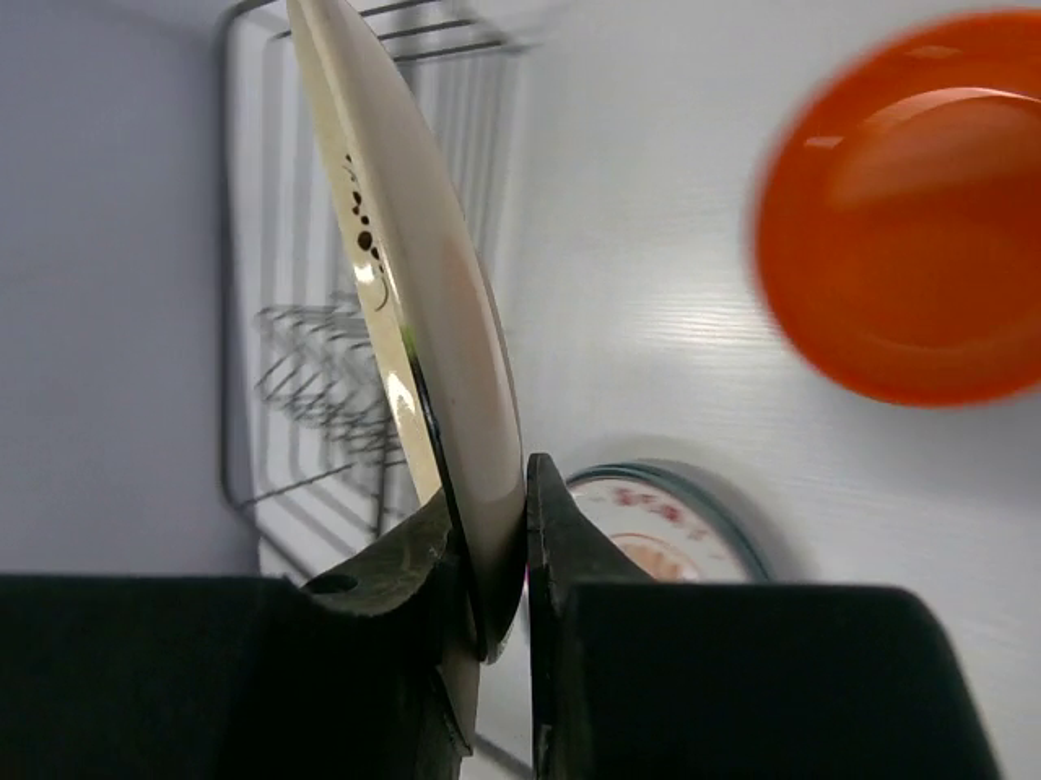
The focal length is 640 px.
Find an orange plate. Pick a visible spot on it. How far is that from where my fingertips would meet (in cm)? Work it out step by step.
Where the fingertips would meet: at (509, 467), depth ≈ 14.9 cm
Orange plate: at (898, 231), depth ≈ 26.8 cm
Ahead = object depth − fingertip depth = 26.8 − 14.9 = 11.9 cm
Right of the fingertips ≈ 16.0 cm
Down from the fingertips ≈ -8.4 cm
Straight-line distance = √(ahead² + right² + down²) = √(11.9² + 16.0² + (-8.4)²) = 21.6 cm
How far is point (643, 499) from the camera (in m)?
0.357
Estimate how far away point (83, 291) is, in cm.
71.0
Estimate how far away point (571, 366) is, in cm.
41.1
